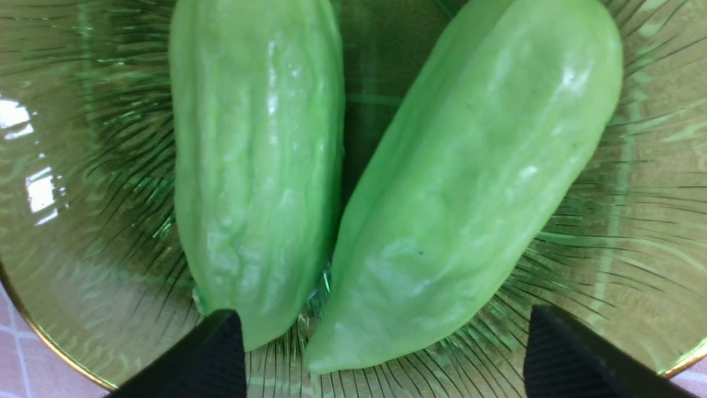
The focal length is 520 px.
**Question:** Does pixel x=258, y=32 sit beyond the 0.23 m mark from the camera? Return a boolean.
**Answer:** False

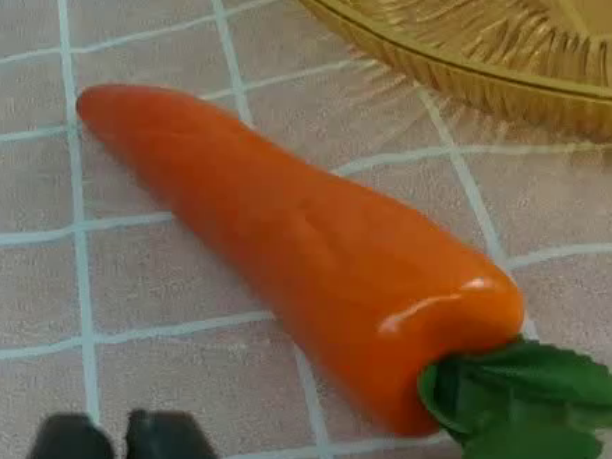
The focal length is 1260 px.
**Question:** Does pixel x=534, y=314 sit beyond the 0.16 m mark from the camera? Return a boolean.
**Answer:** True

